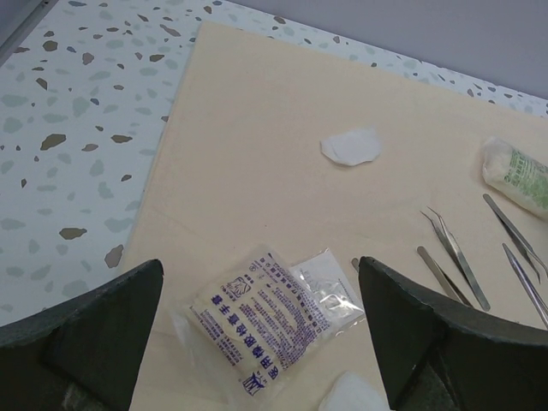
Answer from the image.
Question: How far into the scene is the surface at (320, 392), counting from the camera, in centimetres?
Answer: ~24.9 cm

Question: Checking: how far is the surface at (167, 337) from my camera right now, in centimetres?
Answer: ~24.3 cm

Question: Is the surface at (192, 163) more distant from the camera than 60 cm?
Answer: No

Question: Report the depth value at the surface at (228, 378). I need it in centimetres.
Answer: ~22.7 cm

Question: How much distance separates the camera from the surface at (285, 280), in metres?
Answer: ~0.268 m

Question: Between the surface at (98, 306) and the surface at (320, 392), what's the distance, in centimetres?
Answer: ~20.8 cm

